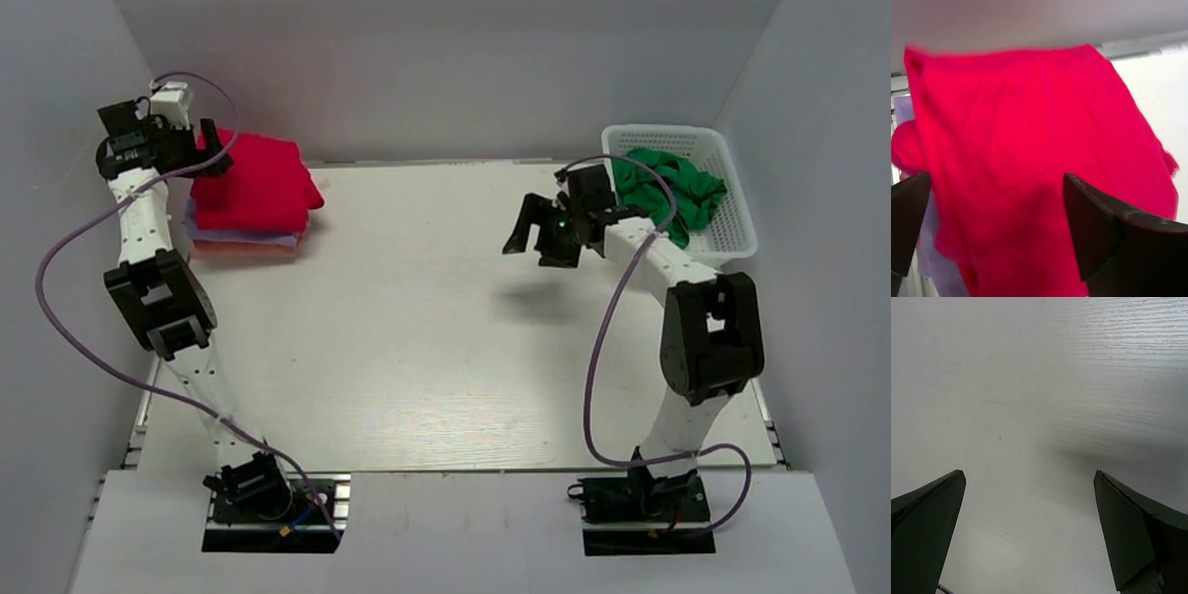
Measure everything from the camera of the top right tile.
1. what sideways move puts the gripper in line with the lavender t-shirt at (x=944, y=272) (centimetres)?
Left by 4.6cm
